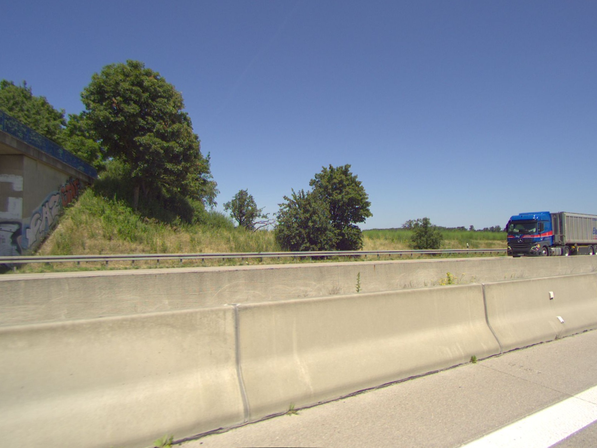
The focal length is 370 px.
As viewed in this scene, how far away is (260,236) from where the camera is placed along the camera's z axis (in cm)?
3263

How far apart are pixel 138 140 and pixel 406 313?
31320mm

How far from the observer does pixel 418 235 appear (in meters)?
43.2

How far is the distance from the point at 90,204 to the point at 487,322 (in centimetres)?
2699

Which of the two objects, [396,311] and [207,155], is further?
[207,155]

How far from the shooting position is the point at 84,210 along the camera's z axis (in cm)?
2496

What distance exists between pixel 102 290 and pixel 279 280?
252 centimetres

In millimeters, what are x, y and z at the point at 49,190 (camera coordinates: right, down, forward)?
(-16199, -2083, 23244)

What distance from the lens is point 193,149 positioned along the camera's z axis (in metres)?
29.1

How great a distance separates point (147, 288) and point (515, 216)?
1433 inches

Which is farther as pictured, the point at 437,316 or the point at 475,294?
the point at 475,294

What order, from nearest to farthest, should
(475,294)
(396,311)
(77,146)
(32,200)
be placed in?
(396,311) → (475,294) → (32,200) → (77,146)

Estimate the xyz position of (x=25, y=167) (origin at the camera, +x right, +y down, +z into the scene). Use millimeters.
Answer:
(-15491, -3105, 20235)

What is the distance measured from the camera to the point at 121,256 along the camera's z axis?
1971 cm

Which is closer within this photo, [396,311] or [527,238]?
[396,311]

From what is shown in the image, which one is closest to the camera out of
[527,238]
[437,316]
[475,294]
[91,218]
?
[437,316]

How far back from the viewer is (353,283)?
659 cm

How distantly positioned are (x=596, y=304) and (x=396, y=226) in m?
44.1

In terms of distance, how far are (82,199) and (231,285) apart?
24893mm

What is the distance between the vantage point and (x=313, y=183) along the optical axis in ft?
119

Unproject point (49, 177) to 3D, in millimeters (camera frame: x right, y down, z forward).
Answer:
(-16196, -2870, 23270)

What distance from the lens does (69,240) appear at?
72.0 feet

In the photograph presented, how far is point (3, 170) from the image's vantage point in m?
19.4
